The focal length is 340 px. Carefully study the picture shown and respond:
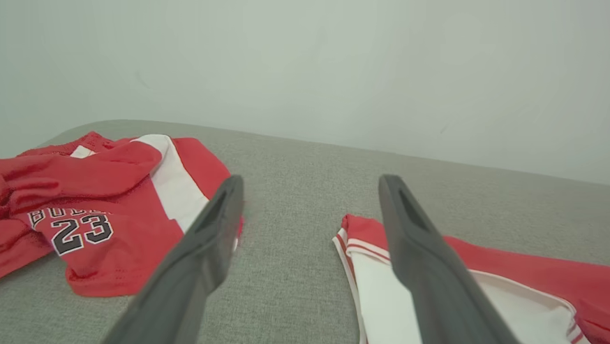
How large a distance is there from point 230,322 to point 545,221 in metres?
0.366

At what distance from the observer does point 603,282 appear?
24.8 cm

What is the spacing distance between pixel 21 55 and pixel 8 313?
24.10 inches

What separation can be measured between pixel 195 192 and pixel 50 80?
20.91 inches

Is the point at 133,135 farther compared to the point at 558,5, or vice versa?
the point at 558,5

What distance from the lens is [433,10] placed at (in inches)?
22.55

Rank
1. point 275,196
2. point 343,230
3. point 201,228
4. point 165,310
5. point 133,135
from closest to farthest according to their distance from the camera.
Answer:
point 165,310
point 201,228
point 343,230
point 275,196
point 133,135

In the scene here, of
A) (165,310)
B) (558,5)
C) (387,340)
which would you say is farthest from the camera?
(558,5)

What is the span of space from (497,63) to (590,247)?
1.253 ft

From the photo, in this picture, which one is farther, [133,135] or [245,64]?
[245,64]

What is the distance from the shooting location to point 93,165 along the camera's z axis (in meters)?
0.317

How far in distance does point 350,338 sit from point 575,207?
388mm

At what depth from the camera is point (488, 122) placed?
66.0cm

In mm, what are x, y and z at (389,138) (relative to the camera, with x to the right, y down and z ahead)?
(170, -66, 682)

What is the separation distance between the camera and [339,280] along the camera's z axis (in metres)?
0.265

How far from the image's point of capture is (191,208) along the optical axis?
30.1cm

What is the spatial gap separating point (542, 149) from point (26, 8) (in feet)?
3.308

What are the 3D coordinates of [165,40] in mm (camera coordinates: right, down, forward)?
(-248, -234, 604)

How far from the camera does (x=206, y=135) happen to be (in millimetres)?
482

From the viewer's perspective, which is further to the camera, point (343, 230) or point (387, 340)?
point (343, 230)

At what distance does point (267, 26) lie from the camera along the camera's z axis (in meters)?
0.590

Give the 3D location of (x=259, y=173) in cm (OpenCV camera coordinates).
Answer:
(-5.2, 0.1, 38.9)

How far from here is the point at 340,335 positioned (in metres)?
0.228
